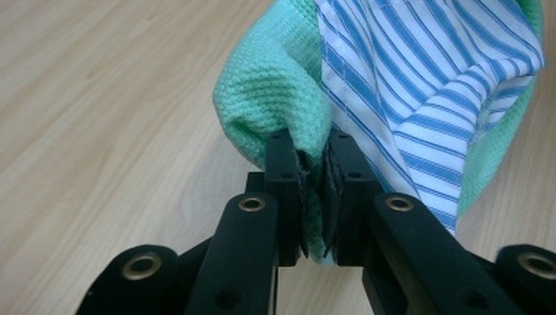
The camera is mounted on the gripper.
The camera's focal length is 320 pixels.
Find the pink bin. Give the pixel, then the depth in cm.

I don't see any pink bin in this image.

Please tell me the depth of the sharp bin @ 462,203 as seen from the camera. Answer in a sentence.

I don't see the sharp bin anywhere in the frame.

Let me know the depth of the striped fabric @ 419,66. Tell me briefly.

13.2 cm, roughly.

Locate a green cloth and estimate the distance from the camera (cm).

268,95, 10.0 cm

